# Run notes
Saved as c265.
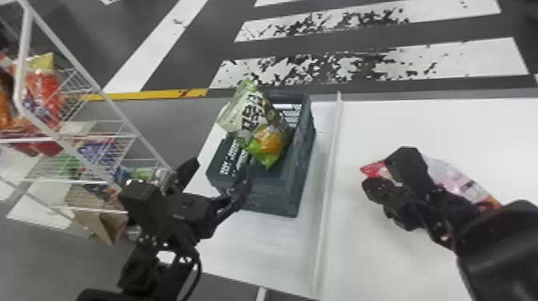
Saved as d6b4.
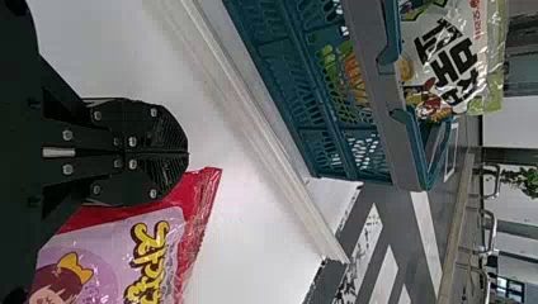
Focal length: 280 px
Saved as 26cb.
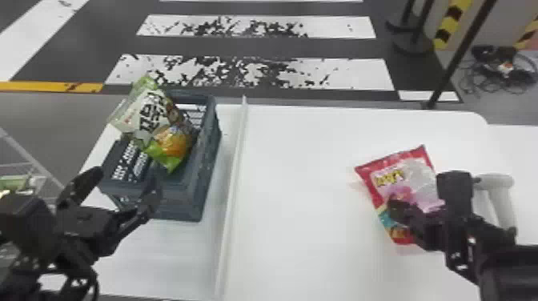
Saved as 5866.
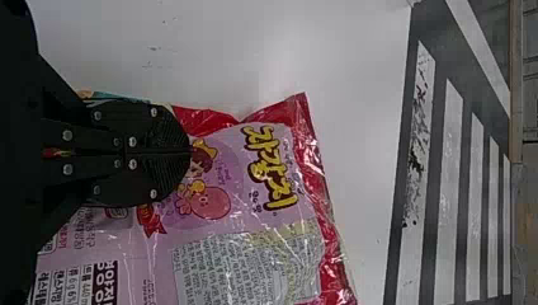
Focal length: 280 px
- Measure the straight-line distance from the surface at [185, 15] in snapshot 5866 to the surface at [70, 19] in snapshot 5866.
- ~0.3 ft
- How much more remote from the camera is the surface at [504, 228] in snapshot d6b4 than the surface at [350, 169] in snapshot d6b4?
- I'd say 32.3 ft.
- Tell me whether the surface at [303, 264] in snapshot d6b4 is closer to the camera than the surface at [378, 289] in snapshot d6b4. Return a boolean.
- True
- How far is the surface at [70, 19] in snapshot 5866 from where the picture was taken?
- It's roughly 0.6 ft from the lens.
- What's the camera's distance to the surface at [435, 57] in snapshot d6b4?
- 1.1 ft from the camera.
